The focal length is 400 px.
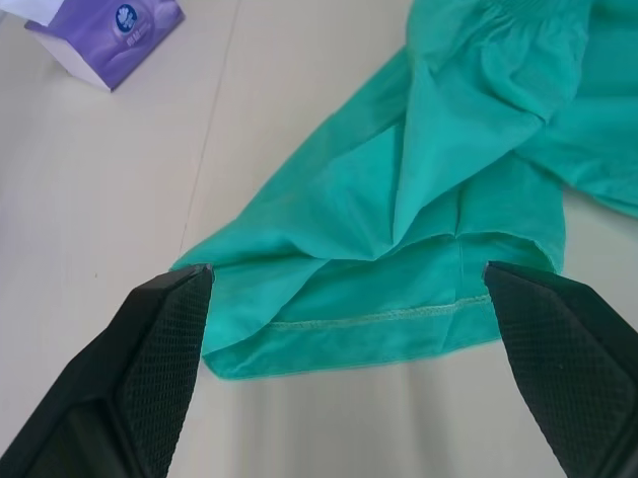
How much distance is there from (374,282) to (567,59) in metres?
0.153

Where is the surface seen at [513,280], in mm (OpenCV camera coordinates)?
(44, 9, 90)

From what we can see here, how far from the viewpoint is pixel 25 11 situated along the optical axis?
377 mm

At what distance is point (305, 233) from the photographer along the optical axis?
185mm

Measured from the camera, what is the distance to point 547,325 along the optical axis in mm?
77

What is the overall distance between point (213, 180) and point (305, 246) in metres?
0.136

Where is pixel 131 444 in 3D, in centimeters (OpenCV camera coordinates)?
(-2.9, 3.2, 6.1)

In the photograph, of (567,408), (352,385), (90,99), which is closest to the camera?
(567,408)

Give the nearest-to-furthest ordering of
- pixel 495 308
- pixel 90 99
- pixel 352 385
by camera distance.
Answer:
pixel 495 308, pixel 352 385, pixel 90 99

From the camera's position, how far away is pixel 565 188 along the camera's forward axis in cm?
20.9

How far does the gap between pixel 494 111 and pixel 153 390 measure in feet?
0.630

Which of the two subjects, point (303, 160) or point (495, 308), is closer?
point (495, 308)

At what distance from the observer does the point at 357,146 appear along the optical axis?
0.212 metres

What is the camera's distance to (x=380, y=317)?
0.663 feet

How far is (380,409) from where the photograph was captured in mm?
184

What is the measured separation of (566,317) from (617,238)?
15.5cm

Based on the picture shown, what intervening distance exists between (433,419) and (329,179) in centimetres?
11.8

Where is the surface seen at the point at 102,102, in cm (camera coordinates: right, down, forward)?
(-21.1, -13.4, 38.7)

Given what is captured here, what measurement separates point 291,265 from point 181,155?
0.179m

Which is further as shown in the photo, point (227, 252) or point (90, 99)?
point (90, 99)

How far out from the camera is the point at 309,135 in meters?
0.286

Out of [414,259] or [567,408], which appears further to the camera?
[414,259]

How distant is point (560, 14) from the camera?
0.218 m
